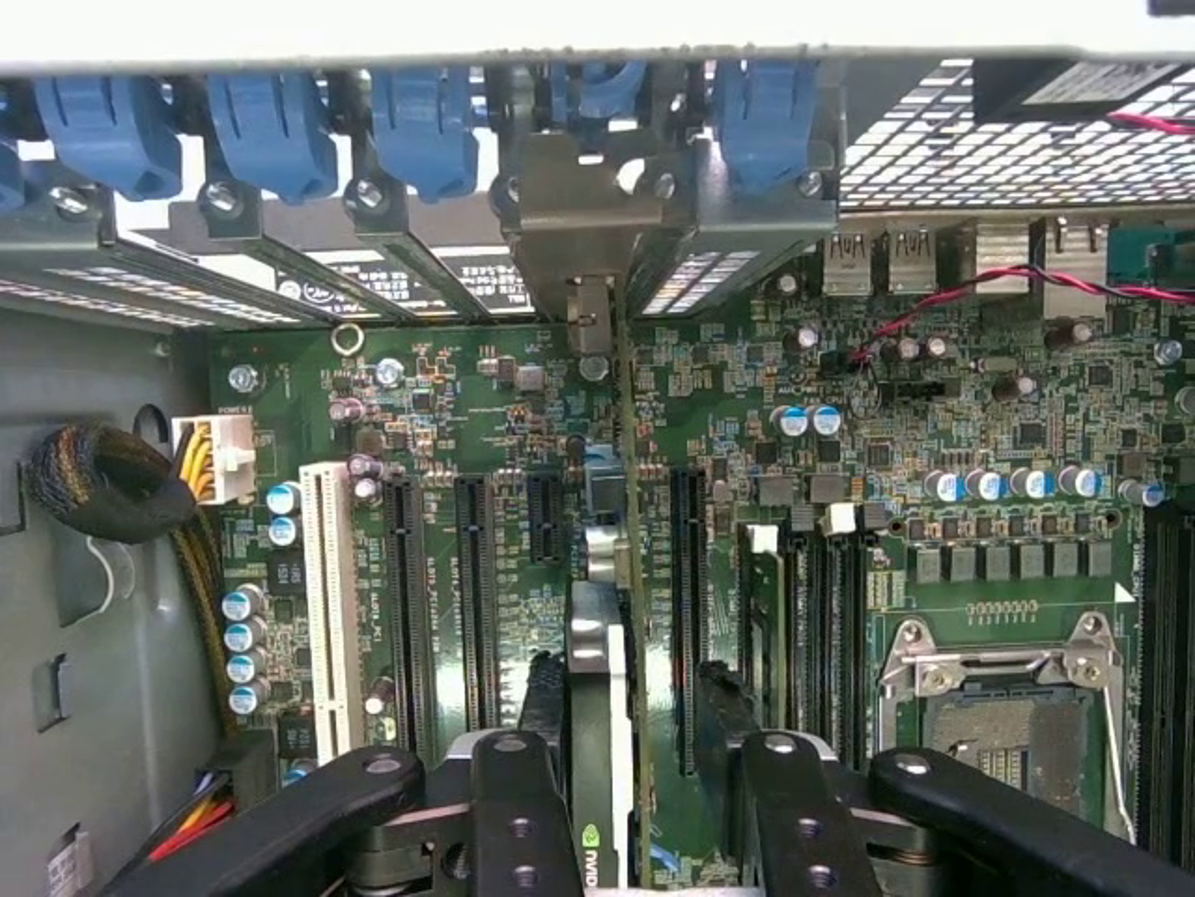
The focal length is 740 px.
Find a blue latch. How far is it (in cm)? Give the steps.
Location: (271, 122)
Edge pixels: (220, 145), (321, 125)
Size in the image = sqrt((321 - 220)^2 + (145 - 125)^2) = 103 px
Real size: about 1.2 cm
Distance = focal length * real size / size in the image = 740 * 1.2 / 103 = 8.6 cm
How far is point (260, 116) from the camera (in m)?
0.086
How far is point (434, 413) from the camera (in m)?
0.212
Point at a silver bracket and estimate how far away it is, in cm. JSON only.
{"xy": [589, 208], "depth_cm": 10.1}
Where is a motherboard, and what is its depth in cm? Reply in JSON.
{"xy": [785, 486], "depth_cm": 21.2}
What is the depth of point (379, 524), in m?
0.212
